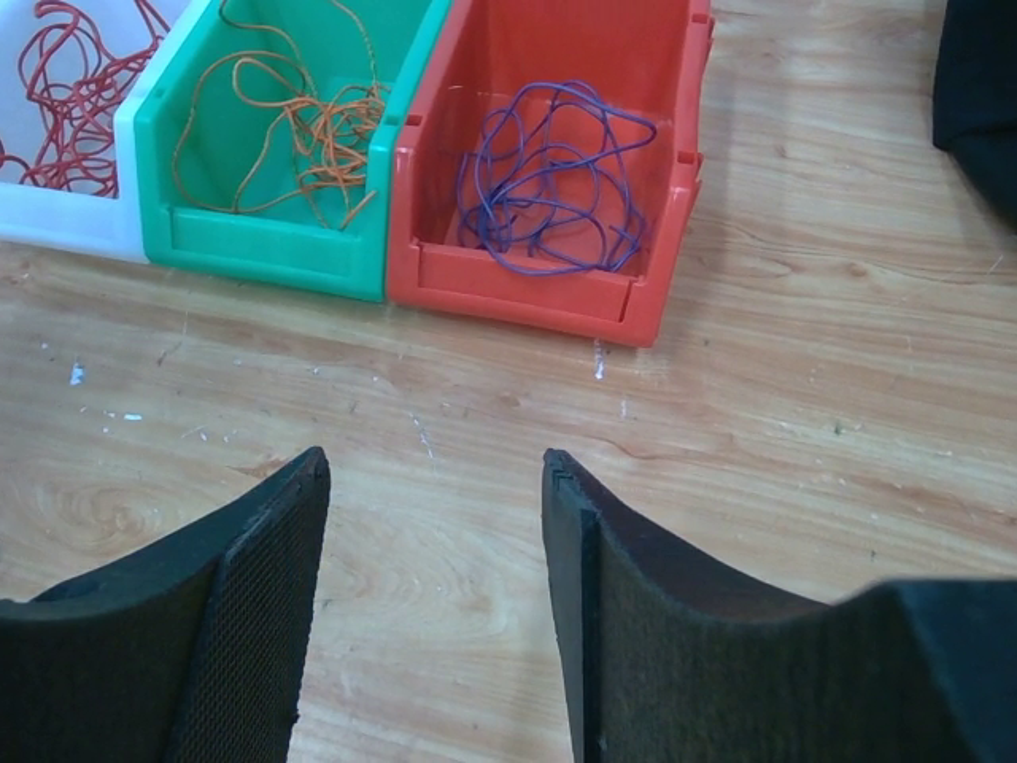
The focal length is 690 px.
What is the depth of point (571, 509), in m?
0.11
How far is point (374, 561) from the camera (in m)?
0.28
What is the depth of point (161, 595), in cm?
7.0
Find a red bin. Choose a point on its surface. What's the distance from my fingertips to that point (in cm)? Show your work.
Where the fingertips would meet: pixel (436, 467), depth ≈ 14.9 cm
Red bin: pixel (520, 302), depth ≈ 29.4 cm
Ahead = object depth - fingertip depth = 29.4 - 14.9 = 14.5 cm
Right of the fingertips ≈ 3.0 cm
Down from the fingertips ≈ -5.2 cm
Straight-line distance = √(ahead² + right² + down²) = √(14.5² + 3.0² + (-5.2)²) = 15.7 cm
